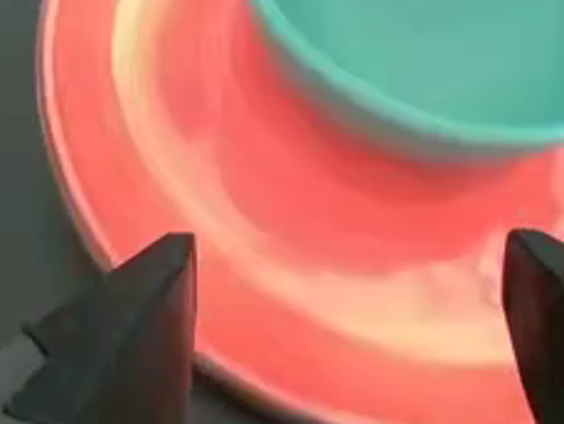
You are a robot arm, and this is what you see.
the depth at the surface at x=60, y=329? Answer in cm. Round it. Roughly 8 centimetres.
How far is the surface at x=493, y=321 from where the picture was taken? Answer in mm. Depth: 241 millimetres.
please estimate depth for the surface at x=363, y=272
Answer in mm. 246 millimetres from the camera.
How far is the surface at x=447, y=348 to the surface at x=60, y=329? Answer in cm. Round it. I get 18 centimetres.
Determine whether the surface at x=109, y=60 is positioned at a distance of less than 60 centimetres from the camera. Yes
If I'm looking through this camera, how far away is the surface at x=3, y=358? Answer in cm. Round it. Its depth is about 7 centimetres.
